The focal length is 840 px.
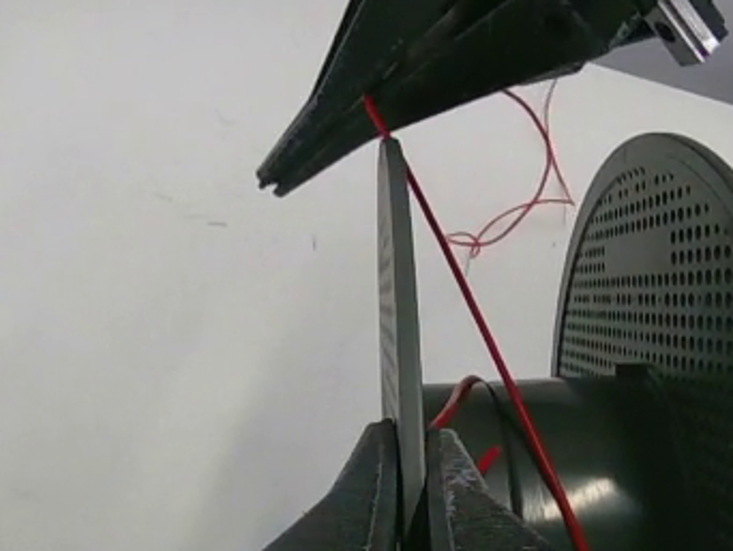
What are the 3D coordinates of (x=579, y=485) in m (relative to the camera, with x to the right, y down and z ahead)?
(0.045, 0.044, 0.173)

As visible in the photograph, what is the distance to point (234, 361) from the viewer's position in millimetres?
527

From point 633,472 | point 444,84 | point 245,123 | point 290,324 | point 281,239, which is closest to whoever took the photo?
point 633,472

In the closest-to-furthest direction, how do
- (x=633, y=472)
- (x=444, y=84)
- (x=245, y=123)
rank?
(x=633, y=472) → (x=444, y=84) → (x=245, y=123)

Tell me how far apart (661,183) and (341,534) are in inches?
5.28

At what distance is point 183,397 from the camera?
50.8 cm

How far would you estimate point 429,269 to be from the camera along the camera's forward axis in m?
0.59

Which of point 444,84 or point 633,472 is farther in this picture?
point 444,84

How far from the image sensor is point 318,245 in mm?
591

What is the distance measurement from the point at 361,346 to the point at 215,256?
11.8 cm

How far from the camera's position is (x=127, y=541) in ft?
1.48

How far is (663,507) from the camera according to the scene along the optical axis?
0.557ft

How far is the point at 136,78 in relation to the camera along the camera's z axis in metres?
0.67

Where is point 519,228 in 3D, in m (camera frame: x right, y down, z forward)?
(0.114, -0.034, 0.622)

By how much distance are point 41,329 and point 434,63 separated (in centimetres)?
38.5

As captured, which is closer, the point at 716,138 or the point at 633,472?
the point at 633,472

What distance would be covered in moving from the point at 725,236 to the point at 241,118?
0.53 meters

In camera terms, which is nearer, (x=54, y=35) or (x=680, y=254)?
(x=680, y=254)

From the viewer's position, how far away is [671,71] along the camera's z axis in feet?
2.59

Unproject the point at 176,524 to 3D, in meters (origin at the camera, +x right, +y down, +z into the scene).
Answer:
(-0.104, 0.137, 0.460)

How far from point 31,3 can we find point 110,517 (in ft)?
1.48

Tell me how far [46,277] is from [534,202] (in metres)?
0.35

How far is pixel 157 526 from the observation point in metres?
0.46
